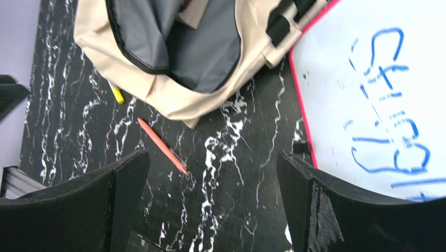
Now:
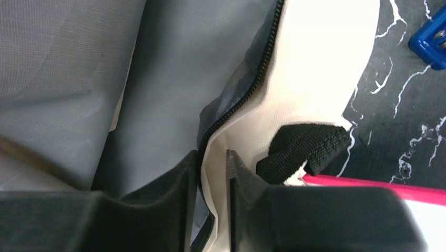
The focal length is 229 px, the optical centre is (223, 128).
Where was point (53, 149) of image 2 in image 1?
[171, 11]
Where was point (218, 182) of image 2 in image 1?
[247, 23]
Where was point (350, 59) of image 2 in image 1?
out of view
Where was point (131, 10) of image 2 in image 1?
out of view
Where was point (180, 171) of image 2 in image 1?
on the gripper
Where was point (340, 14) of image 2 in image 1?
out of view
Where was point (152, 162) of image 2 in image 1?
[213, 42]
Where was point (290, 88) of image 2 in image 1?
out of view
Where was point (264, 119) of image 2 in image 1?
out of view
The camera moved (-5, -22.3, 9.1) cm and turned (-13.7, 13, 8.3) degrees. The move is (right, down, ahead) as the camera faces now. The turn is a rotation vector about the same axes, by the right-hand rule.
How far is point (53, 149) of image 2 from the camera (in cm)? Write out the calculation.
Same point in image 1: (171, 11)
Lens distortion: small
Without the rotation = (171, 11) rotated by (13.7, -13, -8.3) degrees = (70, -71)
Disparity in y = -71 - 149 = -220 px
Pixels from centre = -71 - 128 = -199 px
Depth = (focal length · move down - pixels from centre · move ahead) / disparity = (229 · (-22.3) - (-199) · 9.1) / (-220) = (-5106.7 - (-1810.9)) / (-220) = -3295.8 / (-220) = 15.0 cm
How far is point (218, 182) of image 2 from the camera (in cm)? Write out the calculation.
Same point in image 1: (247, 23)
Lens distortion: small
Without the rotation = (247, 23) rotated by (13.7, -13, -8.3) degrees = (172, -54)
Disparity in y = -54 - 182 = -236 px
Pixels from centre = -54 - 128 = -182 px
Depth = (focal length · move down - pixels from centre · move ahead) / disparity = (229 · (-22.3) - (-182) · 9.1) / (-236) = (-5106.7 - (-1656.2)) / (-236) = -3450.5 / (-236) = 14.6 cm
